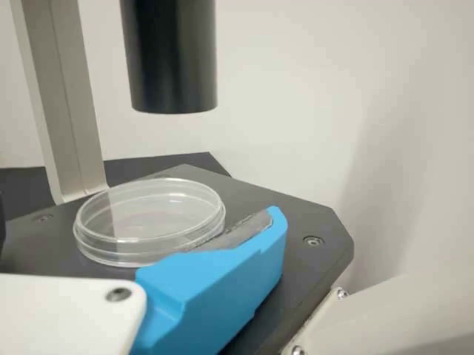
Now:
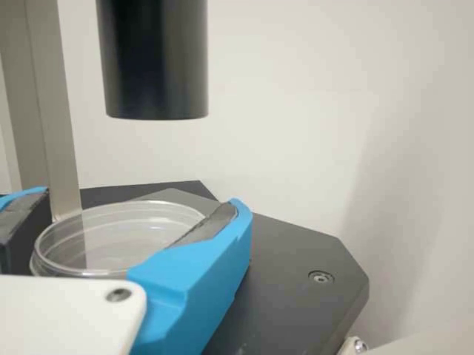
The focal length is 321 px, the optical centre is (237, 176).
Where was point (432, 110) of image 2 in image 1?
[414, 132]
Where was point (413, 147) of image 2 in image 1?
[399, 164]
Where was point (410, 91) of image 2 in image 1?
[395, 115]
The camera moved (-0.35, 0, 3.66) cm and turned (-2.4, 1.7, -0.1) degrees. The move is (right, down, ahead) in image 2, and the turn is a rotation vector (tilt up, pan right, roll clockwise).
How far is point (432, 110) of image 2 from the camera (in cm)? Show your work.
Same point in image 1: (414, 132)
Lens distortion: small
Corrected for the turn = (414, 132) rotated by (2.4, -1.7, 0.1) degrees = (403, 119)
Parallax in x = 403 - 432 = -29 px
Pixels from centre = 403 - 237 = 166 px
Depth = (focal length * move right - pixels from centre * move ahead) / parallax = (321 * (-0.35) - 166 * 3.66) / (-29) = (-112.35 - 607.56) / (-29) = -719.91 / (-29) = 24.8 cm
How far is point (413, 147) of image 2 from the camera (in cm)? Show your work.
Same point in image 1: (399, 164)
Lens distortion: small
Corrected for the turn = (399, 164) rotated by (2.4, -1.7, 0.1) degrees = (388, 151)
Parallax in x = 388 - 413 = -25 px
Pixels from centre = 388 - 237 = 151 px
Depth = (focal length * move right - pixels from centre * move ahead) / parallax = (321 * (-0.35) - 151 * 3.66) / (-25) = (-112.35 - 552.66) / (-25) = -665.01 / (-25) = 26.6 cm
